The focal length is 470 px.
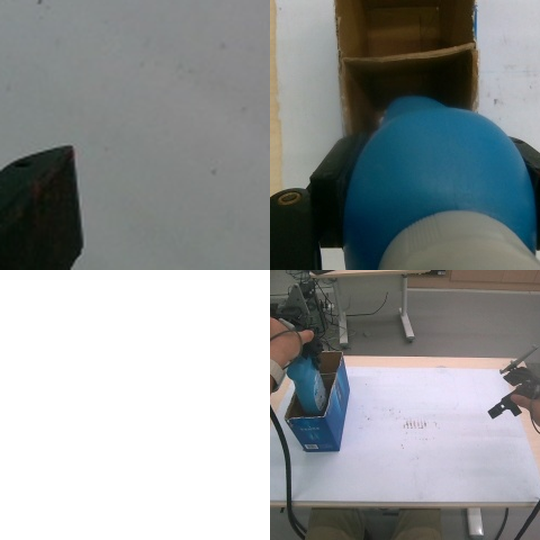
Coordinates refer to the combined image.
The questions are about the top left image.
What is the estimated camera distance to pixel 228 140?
9.34 inches

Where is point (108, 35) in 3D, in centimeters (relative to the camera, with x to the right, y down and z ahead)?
(-1.3, -5.4, 26.0)

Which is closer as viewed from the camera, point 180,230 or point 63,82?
point 180,230

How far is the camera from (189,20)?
24.6 cm

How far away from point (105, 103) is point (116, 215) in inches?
2.36

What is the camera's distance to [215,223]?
0.238 metres

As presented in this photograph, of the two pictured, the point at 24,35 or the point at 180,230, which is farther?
the point at 24,35

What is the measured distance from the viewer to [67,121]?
26.6 cm

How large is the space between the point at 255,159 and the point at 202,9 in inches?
3.30

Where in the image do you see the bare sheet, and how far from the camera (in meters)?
(230, 99), 0.238 meters

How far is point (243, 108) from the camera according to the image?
23.5 cm

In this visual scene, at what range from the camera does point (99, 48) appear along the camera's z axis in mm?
261

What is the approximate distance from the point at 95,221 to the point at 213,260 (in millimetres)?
67

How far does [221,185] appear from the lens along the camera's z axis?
23.7 centimetres

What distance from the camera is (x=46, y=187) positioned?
8.7cm

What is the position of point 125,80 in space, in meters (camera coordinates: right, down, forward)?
(-0.004, -0.029, 0.256)

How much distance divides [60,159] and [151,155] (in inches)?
6.21

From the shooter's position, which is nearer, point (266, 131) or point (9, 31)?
point (266, 131)
